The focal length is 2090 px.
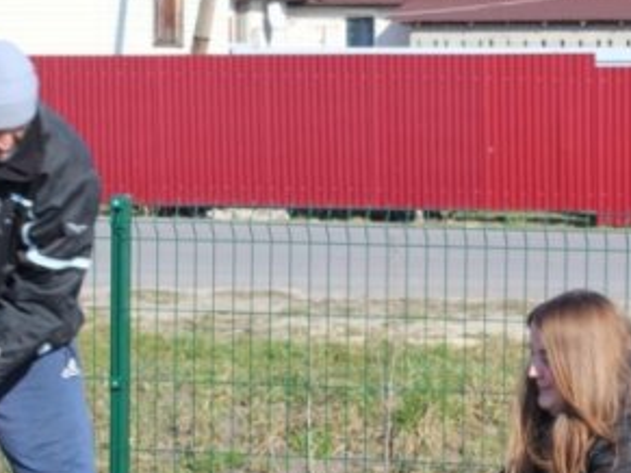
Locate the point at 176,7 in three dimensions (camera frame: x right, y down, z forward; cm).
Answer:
(-214, -354, 3262)

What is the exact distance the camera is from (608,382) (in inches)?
181

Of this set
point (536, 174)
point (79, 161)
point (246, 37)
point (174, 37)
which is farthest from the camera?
point (246, 37)

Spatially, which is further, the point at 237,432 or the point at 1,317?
the point at 237,432

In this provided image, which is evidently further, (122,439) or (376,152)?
(376,152)

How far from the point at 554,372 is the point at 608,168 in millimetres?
16180

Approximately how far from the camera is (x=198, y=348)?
10.1m

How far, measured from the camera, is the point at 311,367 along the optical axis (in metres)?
9.79

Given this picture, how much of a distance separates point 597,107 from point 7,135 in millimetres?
16133

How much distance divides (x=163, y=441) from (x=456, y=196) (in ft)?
41.1

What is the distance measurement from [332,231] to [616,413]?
11756 millimetres

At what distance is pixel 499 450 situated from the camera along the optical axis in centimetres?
879

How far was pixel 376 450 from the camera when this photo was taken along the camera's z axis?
8.87 meters

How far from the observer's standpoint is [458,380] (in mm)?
9516

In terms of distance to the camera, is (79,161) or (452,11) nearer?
(79,161)

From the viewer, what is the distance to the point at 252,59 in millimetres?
21762

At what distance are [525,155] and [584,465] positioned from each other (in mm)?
16447

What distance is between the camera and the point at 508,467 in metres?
4.84

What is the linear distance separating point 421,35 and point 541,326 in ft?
134

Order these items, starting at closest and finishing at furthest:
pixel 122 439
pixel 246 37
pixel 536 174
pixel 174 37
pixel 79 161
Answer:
pixel 79 161
pixel 122 439
pixel 536 174
pixel 174 37
pixel 246 37

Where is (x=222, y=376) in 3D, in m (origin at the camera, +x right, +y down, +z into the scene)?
(-0.43, 0.65, 9.75)

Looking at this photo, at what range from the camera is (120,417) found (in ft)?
22.1

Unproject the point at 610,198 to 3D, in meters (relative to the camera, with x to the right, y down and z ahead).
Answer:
(2.90, -0.37, 20.53)
